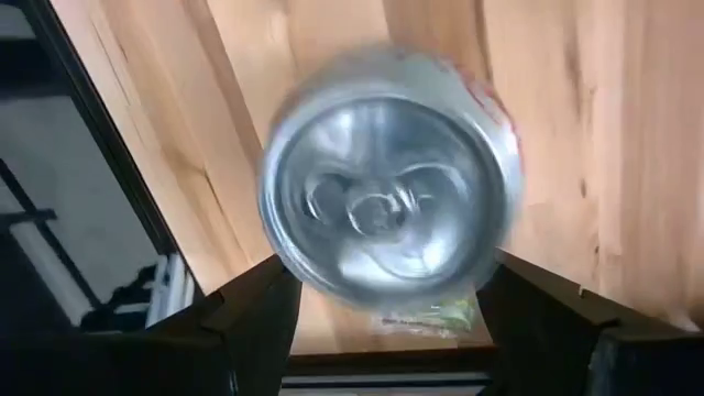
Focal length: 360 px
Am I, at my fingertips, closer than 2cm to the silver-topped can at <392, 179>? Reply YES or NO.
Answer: NO.
